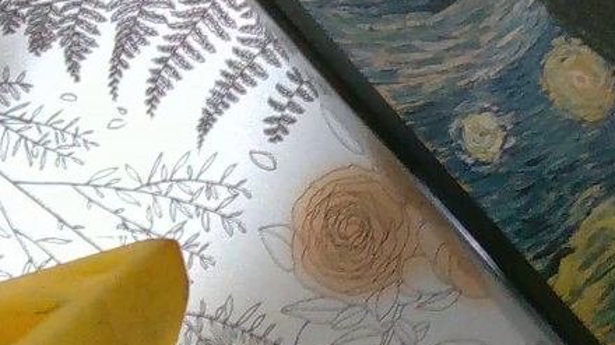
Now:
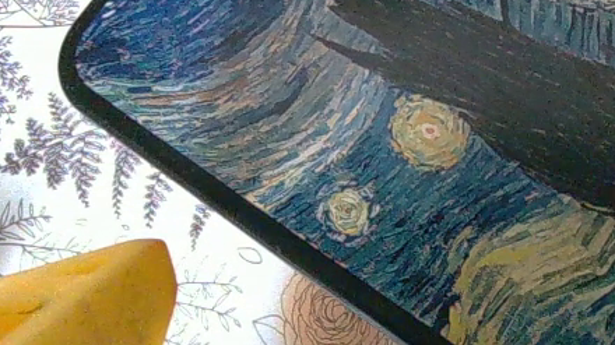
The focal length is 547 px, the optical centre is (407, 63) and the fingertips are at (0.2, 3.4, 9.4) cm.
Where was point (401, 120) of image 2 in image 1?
[555, 60]
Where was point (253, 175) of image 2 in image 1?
[390, 68]
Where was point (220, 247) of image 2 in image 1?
[231, 147]
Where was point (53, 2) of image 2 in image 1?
out of view
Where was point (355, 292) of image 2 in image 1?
[470, 219]
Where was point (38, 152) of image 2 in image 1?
[20, 10]
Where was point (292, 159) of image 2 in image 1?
[436, 64]
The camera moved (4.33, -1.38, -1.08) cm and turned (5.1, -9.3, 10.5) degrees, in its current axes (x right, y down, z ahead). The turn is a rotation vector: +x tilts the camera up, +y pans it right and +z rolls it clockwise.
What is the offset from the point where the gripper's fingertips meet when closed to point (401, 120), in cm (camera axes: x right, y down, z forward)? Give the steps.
Same point in image 1: (555, 60)
Lens distortion: small
With the camera's turn undone = (555, 60) rotated by (-5.1, 9.3, -10.5) degrees = (657, 73)
Shift in x = 657 - 401 = 256 px
Pixels from centre = 657 - 407 = 250 px
Depth = (focal length * move right - pixels from centre * move ahead) / shift = (547 * 4.33 - 250 * (-1.08)) / 256 = (2368.51 - (-270)) / 256 = 2638.51 / 256 = 10.3 cm
Right of the camera = (x - centre x) * depth / focal length = (401 - 407) * 10.3 / 547 = -0.1 cm
Down from the camera = (y - centre y) * depth / focal length = (120 - 63) * 10.3 / 547 = 1.1 cm
Offset = (right, down, depth) - fingertips = (-0.1, 1.1, 10.3) - (0.2, 3.4, 9.4) = (-0.3, -2.3, 0.9) cm
Between the fingers? no
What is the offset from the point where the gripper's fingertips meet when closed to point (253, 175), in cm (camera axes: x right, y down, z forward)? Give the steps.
Same point in image 1: (390, 68)
Lens distortion: small
With the camera's turn undone = (390, 68) rotated by (-5.1, 9.3, -10.5) degrees = (485, 112)
Shift in x = 485 - 253 = 232 px
Pixels from centre = 485 - 407 = 78 px
Depth = (focal length * move right - pixels from centre * move ahead) / shift = (547 * 4.33 - 78 * (-1.08)) / 232 = (2368.51 - (-84.24)) / 232 = 2452.75 / 232 = 10.6 cm
Right of the camera = (x - centre x) * depth / focal length = (253 - 407) * 10.6 / 547 = -3.0 cm
Down from the camera = (y - centre y) * depth / focal length = (175 - 63) * 10.6 / 547 = 2.2 cm
Offset = (right, down, depth) - fingertips = (-3.0, 2.2, 10.6) - (0.2, 3.4, 9.4) = (-3.2, -1.2, 1.2) cm
Between the fingers? no
